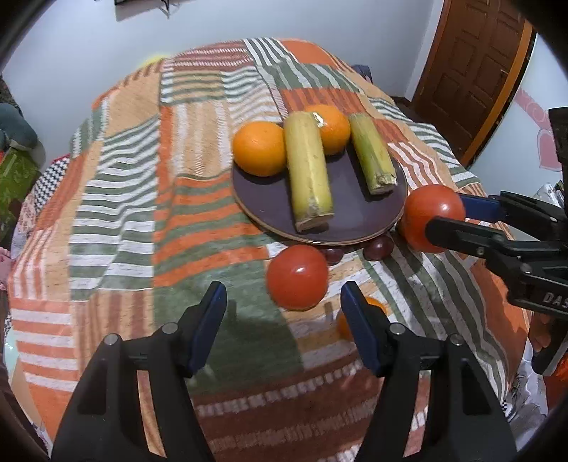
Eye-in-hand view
How much farther than pixel (246, 395) is pixel (339, 273) from the camera (cm)?
=> Roughly 5.9 centimeters
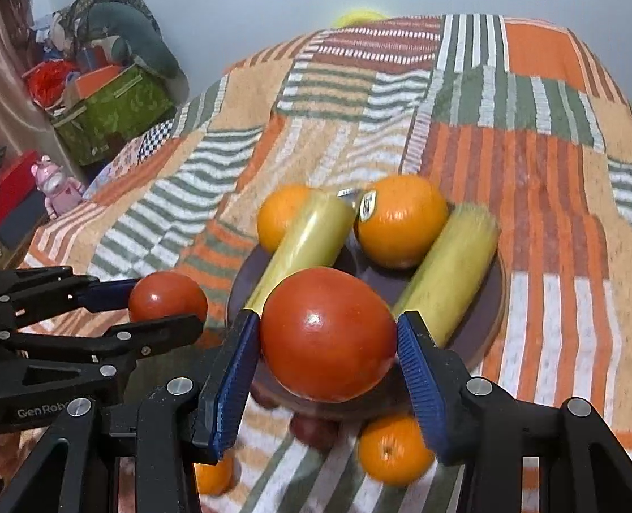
How much farther than pixel (200, 419) is pixel (275, 62) from the camera (cm)?
=> Roughly 39.1 centimeters
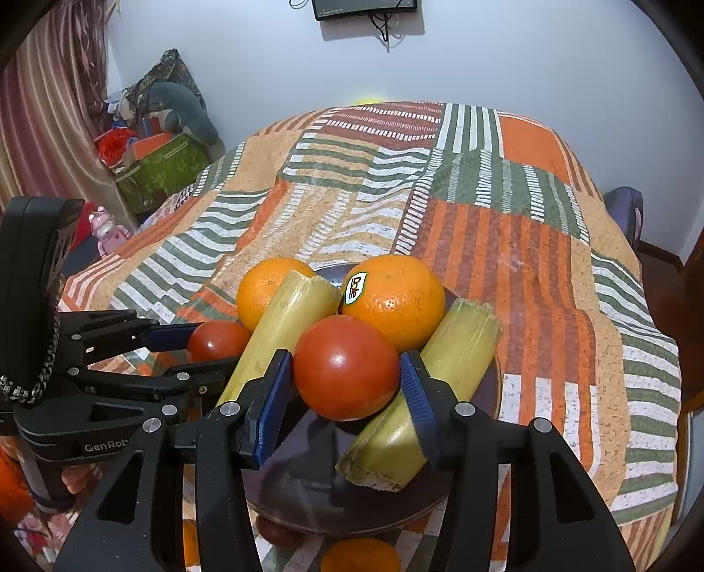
How much farther than pixel (295, 427) is pixel (474, 124) from the camera (cm)?
=> Roughly 20.2 centimeters
